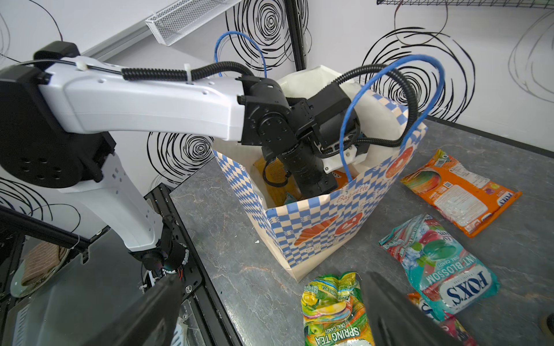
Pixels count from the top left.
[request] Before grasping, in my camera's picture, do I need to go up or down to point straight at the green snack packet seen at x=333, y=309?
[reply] Down
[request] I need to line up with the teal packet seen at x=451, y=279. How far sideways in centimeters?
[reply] Right: 29.1 cm
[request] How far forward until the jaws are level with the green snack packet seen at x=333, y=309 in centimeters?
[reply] 12.7 cm
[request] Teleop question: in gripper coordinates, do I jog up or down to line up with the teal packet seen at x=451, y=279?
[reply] Down
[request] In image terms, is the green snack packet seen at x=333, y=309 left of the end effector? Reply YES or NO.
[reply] NO
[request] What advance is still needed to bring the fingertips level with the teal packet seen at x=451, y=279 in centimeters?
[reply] 13.8 cm
